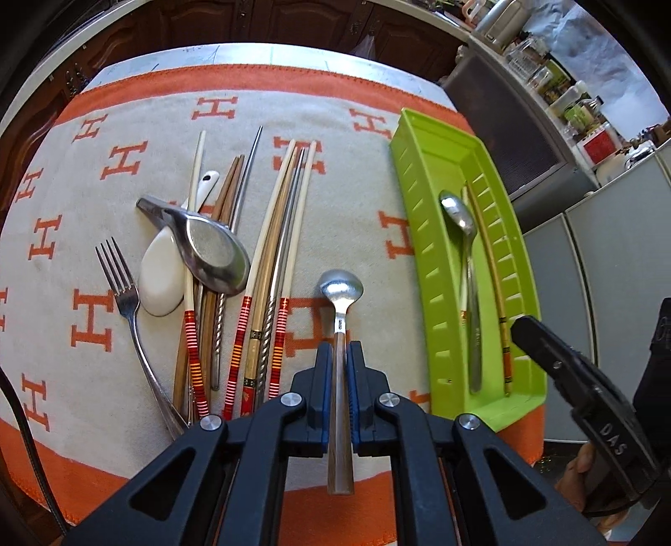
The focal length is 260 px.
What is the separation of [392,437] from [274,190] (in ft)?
0.61

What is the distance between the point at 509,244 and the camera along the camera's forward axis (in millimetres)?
219

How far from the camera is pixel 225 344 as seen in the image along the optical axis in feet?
0.50

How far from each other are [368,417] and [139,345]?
15.4 centimetres

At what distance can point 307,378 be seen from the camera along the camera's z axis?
0.322ft

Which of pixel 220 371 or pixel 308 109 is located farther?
pixel 308 109

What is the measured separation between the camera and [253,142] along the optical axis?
0.20 m

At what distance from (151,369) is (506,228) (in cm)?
33.5

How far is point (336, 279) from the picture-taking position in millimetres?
170

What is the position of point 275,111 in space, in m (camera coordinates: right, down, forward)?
(-0.061, -0.180, 0.221)

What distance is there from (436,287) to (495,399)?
0.452ft

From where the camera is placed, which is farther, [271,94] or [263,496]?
[271,94]

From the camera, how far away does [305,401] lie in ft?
0.27

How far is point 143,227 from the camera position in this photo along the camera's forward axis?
0.15m

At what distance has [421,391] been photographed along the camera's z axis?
18.1 centimetres

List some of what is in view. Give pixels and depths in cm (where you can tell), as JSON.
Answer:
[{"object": "fork", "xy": [120, 282], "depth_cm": 13.9}, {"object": "metal ladle spoon", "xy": [214, 252], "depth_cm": 14.8}, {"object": "cloth", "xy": [105, 105]}, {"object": "white ceramic spoon", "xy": [162, 277], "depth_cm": 13.9}]

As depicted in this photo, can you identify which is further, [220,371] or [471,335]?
[471,335]

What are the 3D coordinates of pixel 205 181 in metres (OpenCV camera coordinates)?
(-0.104, -0.083, 0.177)
